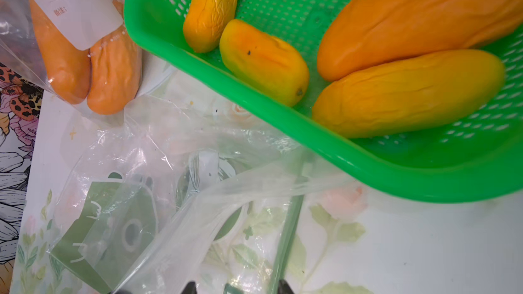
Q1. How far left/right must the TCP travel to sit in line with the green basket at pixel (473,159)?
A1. right by 0.127 m

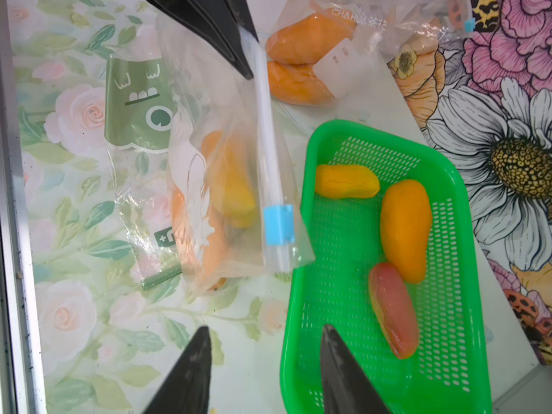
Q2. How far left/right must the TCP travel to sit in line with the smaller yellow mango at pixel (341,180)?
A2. right by 0.118 m

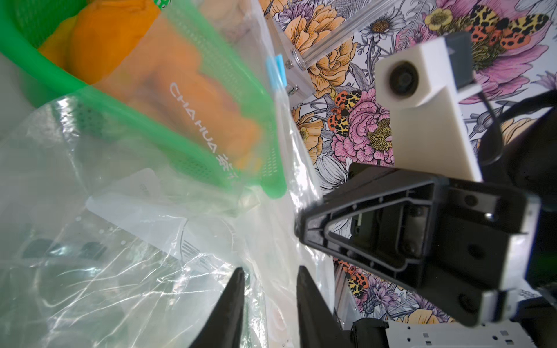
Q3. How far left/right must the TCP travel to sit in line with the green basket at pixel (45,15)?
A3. left by 0.221 m

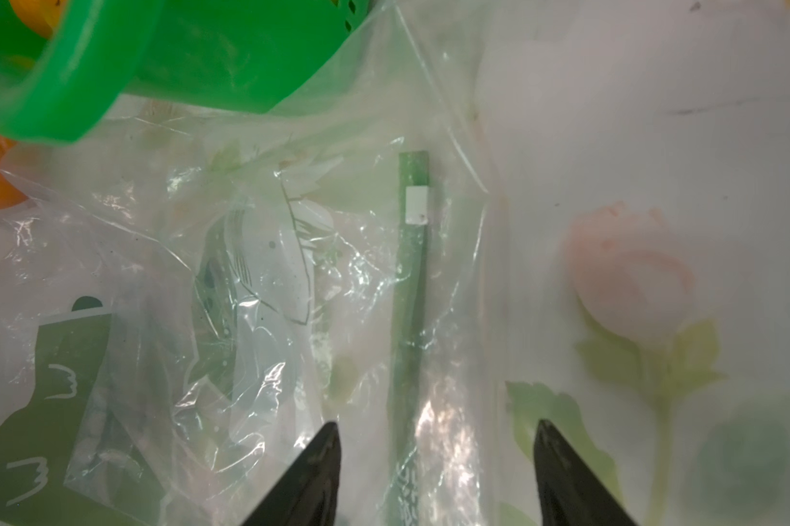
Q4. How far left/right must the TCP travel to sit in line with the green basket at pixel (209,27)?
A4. left by 0.069 m

